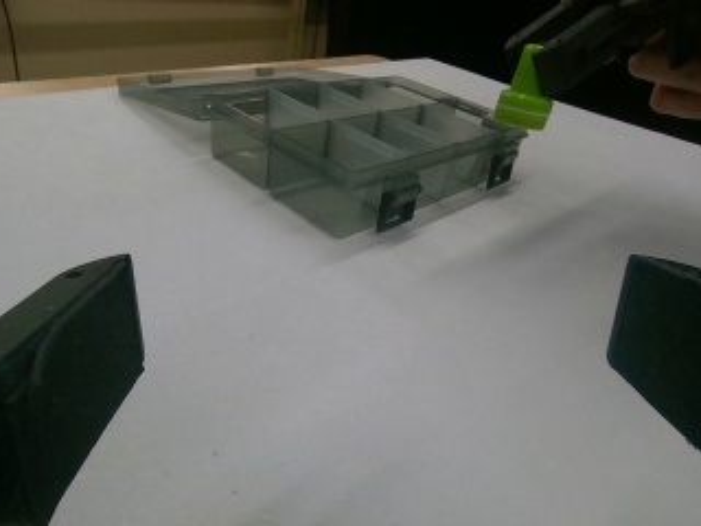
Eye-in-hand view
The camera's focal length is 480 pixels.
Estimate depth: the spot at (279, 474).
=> 14.5 centimeters.
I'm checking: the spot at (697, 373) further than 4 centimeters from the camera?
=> Yes.
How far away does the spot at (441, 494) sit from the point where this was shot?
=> 15.0 centimeters.
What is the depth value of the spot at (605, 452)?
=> 17.6 centimeters.
